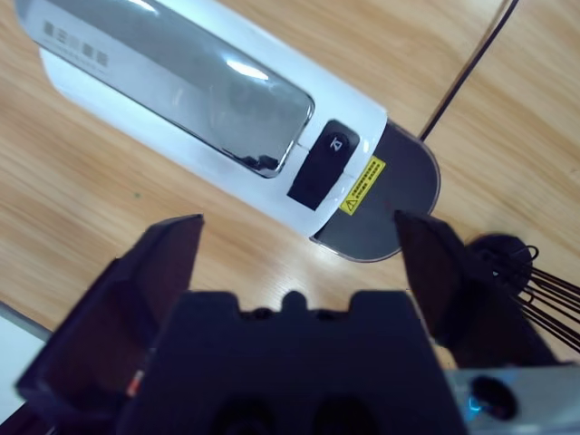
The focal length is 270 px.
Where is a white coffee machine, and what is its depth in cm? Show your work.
Position in the image: (182, 127)
Endpoints: (186, 167), (266, 32)
Apparent size = √((266 − 186)² + (167 − 32)²) = 157 px
Actual size ≈ 9.0 cm
Distance = focal length × actual size / apparent size = 270 × 9.0 / 157 = 15.5 cm
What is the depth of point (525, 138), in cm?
34.9
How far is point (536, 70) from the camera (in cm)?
33.0
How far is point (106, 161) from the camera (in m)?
0.363
